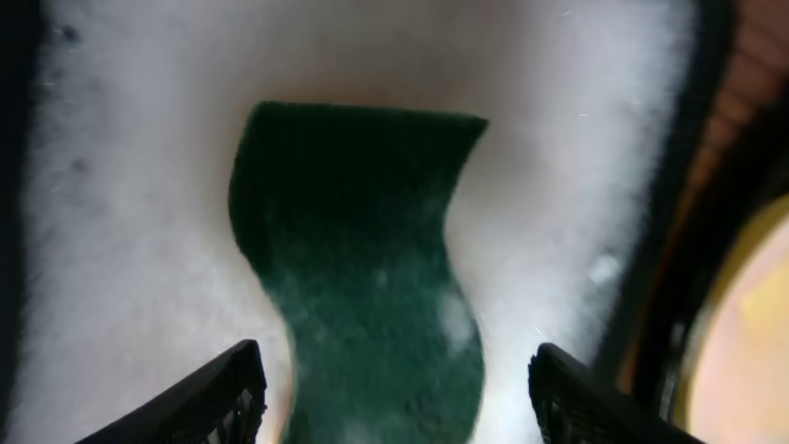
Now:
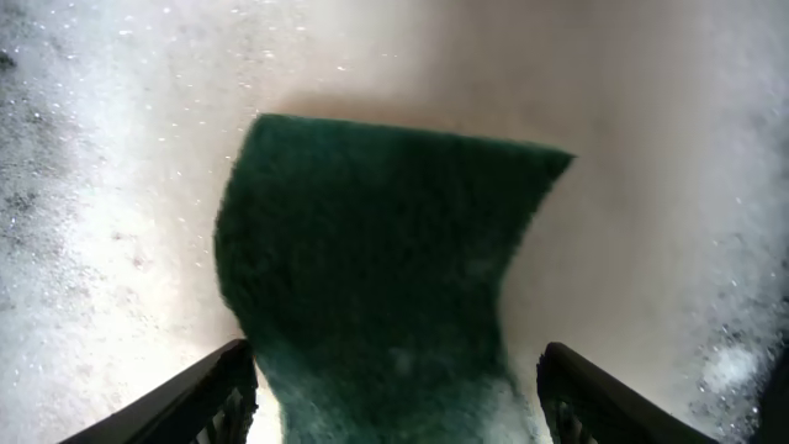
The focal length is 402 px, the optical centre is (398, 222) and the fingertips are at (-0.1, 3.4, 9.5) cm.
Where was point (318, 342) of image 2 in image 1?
[318, 271]
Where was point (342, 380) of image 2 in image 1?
[338, 297]
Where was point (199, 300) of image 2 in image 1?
[222, 244]
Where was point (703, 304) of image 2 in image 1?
[590, 229]
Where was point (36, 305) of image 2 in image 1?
[92, 255]
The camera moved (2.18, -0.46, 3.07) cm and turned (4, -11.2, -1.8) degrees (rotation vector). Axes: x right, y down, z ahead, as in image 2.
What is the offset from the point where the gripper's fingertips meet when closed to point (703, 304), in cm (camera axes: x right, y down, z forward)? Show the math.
Match in image 1: (590, 229)
Lens distortion: small
With the camera's turn undone = (590, 229) rotated by (-4, 11.2, 1.8) degrees = (698, 268)
Disparity in y = 268 − 304 = -36 px
Pixels from centre = 268 − 222 = 46 px
Depth = (focal length × move down − pixels from centre × move ahead) / disparity = (402 × (-0.46) − 46 × 3.07) / (-36) = (-184.92 − 141.22) / (-36) = -326.14 / (-36) = 9.1 cm
Right of the camera = (x − centre x) × depth / focal length = (703 − 398) × 9.1 / 402 = 6.9 cm
Down from the camera = (y − centre y) × depth / focal length = (304 − 222) × 9.1 / 402 = 1.9 cm
From the fingertips = (right, down, depth) − fingertips = (6.9, 1.9, 9.1) − (-0.1, 3.4, 9.5) = (7.0, -1.5, -0.4) cm
Is that point where the fingertips would close? no
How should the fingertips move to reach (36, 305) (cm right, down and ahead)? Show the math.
Match in image 1: (92, 255)
Lens distortion: small
With the camera's turn undone = (92, 255) rotated by (-4, 11.2, 1.8) degrees = (199, 271)
Disparity in x = 199 − 36 = 163 px
Pixels from centre = 199 − 398 = -199 px
Depth = (focal length × move right − pixels from centre × move ahead) / disparity = (402 × 2.18 − (-199) × 3.07) / 163 = (876.36 − (-610.93)) / 163 = 1487.29 / 163 = 9.1 cm
Right of the camera ≈ -8.4 cm
Down from the camera ≈ 1.9 cm
From the fingertips = (right, down, depth) − fingertips = (-8.4, 1.9, 9.1) − (-0.1, 3.4, 9.5) = (-8.3, -1.5, -0.4) cm
Is that point where the fingertips would close? no
